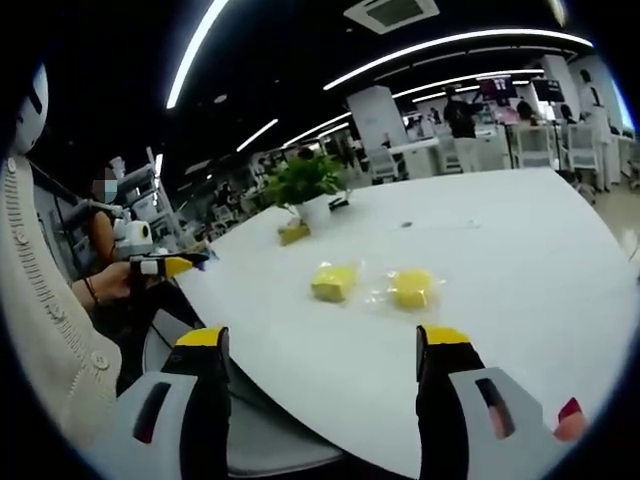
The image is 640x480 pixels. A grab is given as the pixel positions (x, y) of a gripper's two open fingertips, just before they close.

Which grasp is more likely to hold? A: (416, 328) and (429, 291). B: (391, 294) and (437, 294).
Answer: B

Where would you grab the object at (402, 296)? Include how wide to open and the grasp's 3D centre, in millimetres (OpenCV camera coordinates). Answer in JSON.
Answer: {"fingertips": [[391, 300], [435, 286]], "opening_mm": 89, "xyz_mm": [171, 107, 356]}

